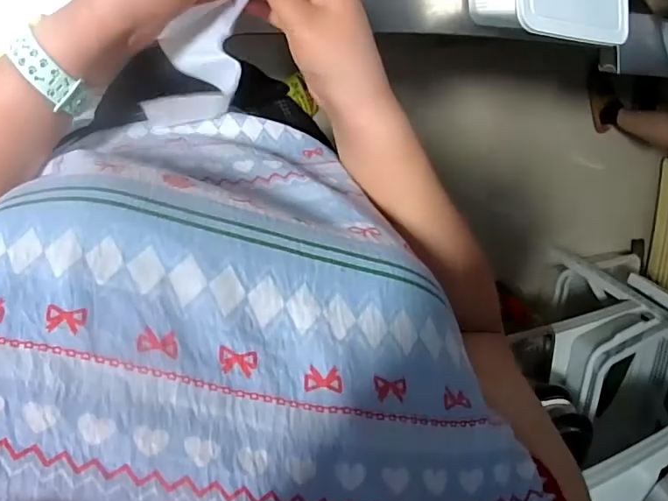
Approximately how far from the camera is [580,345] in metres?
1.335

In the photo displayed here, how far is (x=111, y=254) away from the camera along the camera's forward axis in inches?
8.58

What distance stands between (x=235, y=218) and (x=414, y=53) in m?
1.269

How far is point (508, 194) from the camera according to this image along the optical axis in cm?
178.1

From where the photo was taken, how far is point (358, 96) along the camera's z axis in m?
0.350

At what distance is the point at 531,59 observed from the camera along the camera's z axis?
1594 mm

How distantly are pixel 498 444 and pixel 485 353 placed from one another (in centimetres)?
13.3

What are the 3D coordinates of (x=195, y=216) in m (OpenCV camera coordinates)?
(-0.066, -0.016, 0.252)

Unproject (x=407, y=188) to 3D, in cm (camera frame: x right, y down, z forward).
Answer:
(5.2, -4.2, 36.9)

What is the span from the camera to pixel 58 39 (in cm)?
27.4

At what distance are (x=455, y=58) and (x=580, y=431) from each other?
40.72 inches

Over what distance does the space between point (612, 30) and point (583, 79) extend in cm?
132.8

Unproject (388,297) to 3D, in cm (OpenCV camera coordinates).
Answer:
(2.8, 2.3, 26.9)

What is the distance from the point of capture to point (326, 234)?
11.16 inches

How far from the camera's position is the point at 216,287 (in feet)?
0.761

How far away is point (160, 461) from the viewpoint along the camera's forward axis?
18.1cm
